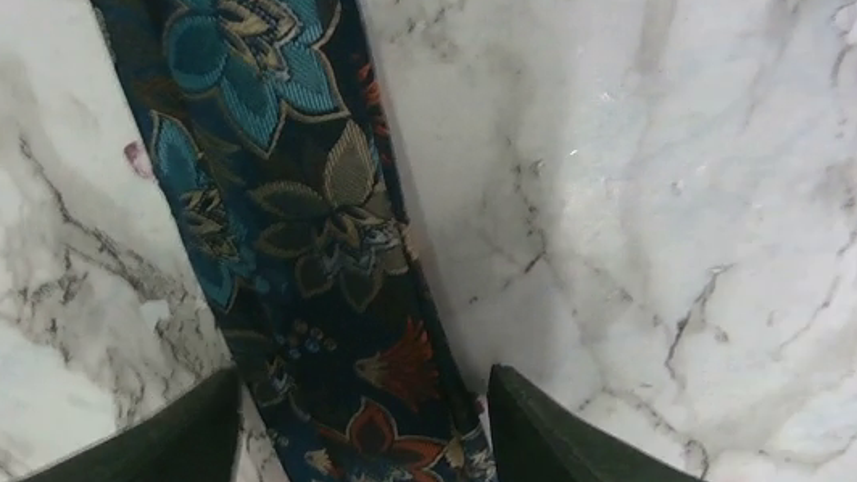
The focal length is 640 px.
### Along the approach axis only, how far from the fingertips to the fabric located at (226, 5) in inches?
0.6 inches

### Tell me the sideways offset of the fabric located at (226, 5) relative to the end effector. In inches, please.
Left: 0.7 inches

